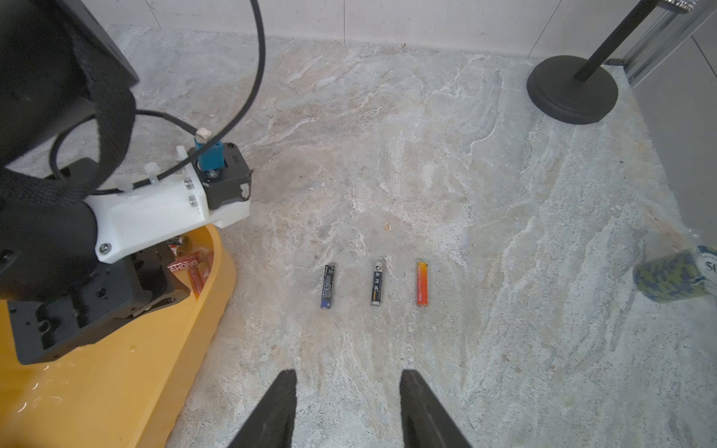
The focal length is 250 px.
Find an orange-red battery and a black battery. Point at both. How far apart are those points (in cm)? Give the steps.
Orange-red battery: pixel (422, 285), depth ≈ 25.9 cm
Black battery: pixel (379, 266), depth ≈ 27.4 cm
Difference across the image ≈ 4.5 cm
Depth difference = 27.4 − 25.9 = 1.5 cm
Distance = √(difference across the image² + depth difference²) = √(4.5² + 1.5²) = 4.7 cm
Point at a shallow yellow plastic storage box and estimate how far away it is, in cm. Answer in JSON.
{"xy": [105, 397], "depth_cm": 23.2}
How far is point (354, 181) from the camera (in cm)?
31.9
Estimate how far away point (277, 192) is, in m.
0.315
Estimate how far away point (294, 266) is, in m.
0.279
